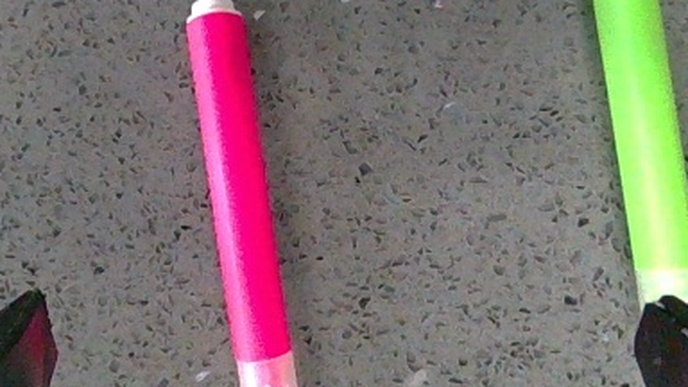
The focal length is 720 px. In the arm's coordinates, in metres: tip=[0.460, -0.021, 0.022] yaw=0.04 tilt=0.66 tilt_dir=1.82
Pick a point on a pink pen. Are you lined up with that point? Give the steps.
Pink pen: pixel (219, 38)
Going straight down, the gripper lands at: (356, 280)
Error right in the picture ≈ -0.035 m
Error up in the picture ≈ 0.062 m
Picture right, in the arm's axes = (cos(yaw), sin(yaw)) = (cos(0.04), sin(0.04)) = (0.999, 0.040)
Picture up, in the arm's axes = (-sin(yaw), cos(yaw)) = (-0.040, 0.999)
Move = error right × picture right + error up × picture up = -0.035 × (0.999, 0.040) + 0.062 × (-0.040, 0.999) = (-0.037, 0.061) m
Goal = tip + move = (0.460, -0.021) + (-0.037, 0.061) = (0.423, 0.040) m
Distance to move = √((-0.037)² + 0.061²) = 0.071 m
Lined up (within 0.02 m)? 0.071 ≥ 0.02, so no
